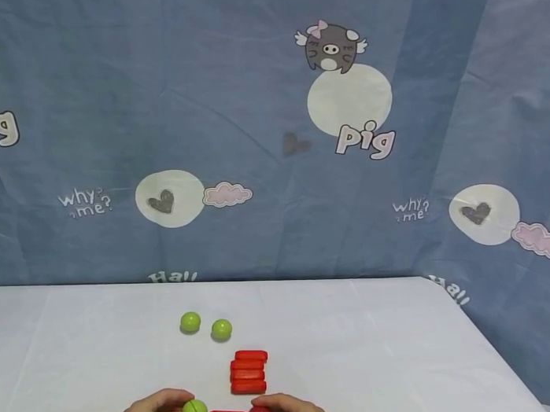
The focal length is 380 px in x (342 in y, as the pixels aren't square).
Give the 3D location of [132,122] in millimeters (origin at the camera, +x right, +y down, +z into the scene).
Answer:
(-229, -150, 589)

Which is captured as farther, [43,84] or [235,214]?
[235,214]

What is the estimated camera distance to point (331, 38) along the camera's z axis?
1.842 ft

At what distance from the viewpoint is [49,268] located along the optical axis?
704 mm

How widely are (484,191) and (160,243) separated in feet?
2.025

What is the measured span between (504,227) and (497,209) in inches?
1.51

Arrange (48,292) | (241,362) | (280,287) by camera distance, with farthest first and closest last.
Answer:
1. (280,287)
2. (48,292)
3. (241,362)

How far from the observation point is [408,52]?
0.585m

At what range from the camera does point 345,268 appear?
2.822 feet

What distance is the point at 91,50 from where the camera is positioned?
0.517m

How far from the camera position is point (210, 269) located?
2.601ft

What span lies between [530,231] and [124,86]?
2.330 feet

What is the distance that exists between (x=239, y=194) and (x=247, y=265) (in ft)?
0.608

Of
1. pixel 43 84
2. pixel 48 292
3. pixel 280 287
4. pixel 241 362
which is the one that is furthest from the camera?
pixel 280 287

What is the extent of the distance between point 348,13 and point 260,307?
575 millimetres

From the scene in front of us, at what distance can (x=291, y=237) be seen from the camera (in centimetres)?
79.7

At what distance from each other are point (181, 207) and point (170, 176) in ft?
0.242

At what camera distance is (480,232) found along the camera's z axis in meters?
0.758

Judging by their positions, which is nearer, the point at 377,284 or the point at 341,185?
the point at 341,185

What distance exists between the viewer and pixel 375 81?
1.939 ft

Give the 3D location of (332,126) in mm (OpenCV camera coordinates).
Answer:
(97, -152, 652)

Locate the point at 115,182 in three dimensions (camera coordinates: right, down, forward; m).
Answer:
(-0.277, -0.045, 0.638)
